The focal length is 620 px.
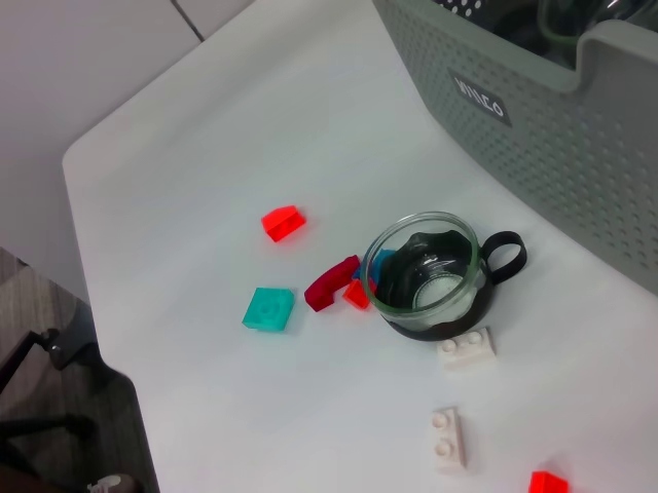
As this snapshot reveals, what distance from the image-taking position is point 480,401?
14.31 inches

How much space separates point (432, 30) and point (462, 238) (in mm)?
126

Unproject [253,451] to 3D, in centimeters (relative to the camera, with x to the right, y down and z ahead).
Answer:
(-5.5, 13.6, 42.0)

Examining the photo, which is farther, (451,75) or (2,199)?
(2,199)

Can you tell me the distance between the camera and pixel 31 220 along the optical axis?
34.39 inches

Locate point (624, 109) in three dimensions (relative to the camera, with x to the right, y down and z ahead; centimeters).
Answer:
(10.7, -5.2, 23.3)

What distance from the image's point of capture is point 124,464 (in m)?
1.501

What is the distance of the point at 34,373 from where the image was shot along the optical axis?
187.9 centimetres

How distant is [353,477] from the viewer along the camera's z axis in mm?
375

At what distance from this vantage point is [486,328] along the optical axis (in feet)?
1.272

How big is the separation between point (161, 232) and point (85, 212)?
0.483 ft

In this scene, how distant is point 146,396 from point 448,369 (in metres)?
0.251

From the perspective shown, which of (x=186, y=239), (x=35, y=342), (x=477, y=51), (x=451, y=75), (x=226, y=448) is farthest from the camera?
(x=35, y=342)

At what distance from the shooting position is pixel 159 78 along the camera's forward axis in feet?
2.668

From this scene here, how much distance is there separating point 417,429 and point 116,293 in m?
0.347

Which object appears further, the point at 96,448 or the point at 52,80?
the point at 96,448

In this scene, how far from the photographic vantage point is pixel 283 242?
0.522m

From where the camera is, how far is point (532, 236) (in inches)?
16.08

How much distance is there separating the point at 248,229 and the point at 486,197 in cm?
21.6

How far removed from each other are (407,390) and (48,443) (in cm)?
157.8

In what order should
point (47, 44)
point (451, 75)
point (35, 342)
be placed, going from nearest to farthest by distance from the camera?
point (451, 75), point (47, 44), point (35, 342)

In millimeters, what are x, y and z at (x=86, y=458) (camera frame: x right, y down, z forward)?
(-623, 525, 1577)

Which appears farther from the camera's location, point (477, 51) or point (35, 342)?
point (35, 342)
